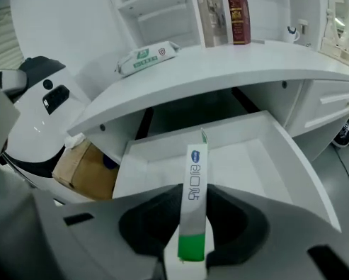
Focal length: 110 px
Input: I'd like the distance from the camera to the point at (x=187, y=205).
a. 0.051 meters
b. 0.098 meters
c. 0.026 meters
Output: b
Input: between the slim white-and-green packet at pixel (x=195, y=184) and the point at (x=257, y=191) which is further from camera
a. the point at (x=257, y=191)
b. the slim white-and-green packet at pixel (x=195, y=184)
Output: a
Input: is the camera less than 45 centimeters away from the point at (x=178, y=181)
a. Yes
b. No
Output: a
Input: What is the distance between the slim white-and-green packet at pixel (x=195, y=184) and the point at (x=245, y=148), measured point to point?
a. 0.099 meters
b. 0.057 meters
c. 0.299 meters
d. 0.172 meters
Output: d
